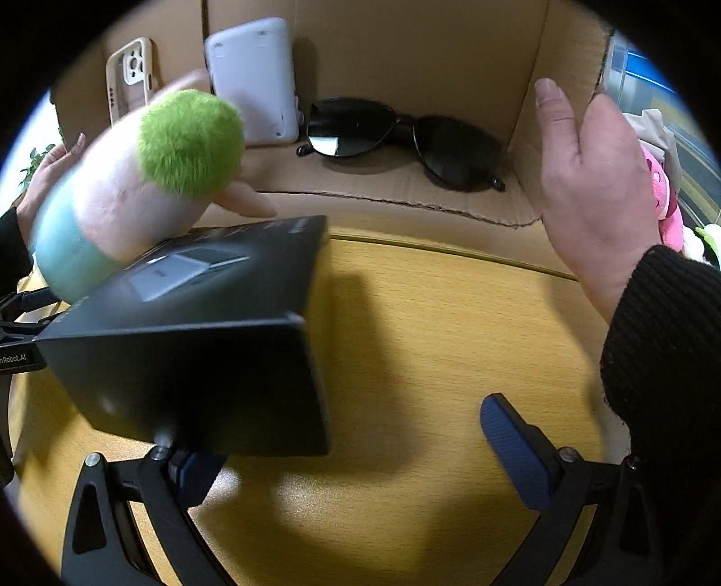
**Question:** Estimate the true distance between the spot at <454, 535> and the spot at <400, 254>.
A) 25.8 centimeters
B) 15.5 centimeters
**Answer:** B) 15.5 centimeters

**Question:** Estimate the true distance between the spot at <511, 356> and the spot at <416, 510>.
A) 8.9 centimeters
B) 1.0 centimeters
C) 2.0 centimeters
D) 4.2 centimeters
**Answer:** A) 8.9 centimeters

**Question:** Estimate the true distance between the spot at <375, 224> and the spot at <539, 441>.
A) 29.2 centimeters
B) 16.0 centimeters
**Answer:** B) 16.0 centimeters

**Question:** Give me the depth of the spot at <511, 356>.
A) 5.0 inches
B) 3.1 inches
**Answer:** A) 5.0 inches

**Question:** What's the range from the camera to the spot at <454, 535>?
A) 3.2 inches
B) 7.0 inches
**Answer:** A) 3.2 inches

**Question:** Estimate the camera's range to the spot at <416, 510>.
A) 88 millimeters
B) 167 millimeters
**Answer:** A) 88 millimeters

